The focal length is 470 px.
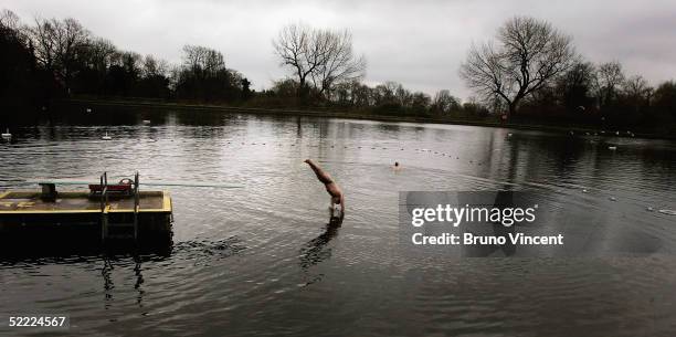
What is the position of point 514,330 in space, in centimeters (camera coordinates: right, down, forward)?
(348, 321, 923)

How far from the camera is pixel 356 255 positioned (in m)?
12.8

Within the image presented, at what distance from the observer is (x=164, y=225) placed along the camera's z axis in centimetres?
1295

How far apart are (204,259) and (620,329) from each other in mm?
9587

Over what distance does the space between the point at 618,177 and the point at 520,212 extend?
46.7ft

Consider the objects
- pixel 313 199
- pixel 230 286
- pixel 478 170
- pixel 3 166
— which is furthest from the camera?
pixel 478 170

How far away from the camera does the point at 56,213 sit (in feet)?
40.3

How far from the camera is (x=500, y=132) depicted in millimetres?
78562

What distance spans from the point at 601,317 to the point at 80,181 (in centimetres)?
1418

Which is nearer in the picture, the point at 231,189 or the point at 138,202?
the point at 138,202

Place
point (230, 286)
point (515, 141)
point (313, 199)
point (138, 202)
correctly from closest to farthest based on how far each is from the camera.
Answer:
point (230, 286), point (138, 202), point (313, 199), point (515, 141)

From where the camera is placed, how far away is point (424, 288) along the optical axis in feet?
35.9

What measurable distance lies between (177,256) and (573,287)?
9.98m

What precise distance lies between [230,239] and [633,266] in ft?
37.6

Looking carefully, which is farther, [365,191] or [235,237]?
[365,191]

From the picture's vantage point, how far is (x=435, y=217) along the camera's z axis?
1809cm

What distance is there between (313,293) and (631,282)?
8187 millimetres

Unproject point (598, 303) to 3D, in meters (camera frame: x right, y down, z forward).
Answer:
(5.96, 3.09, 10.70)

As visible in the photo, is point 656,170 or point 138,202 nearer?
point 138,202

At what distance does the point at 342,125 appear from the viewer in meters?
72.2

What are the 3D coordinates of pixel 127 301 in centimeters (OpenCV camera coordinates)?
(-436, 275, 966)

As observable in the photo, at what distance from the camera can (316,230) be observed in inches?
585

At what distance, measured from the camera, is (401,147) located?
42.7 meters
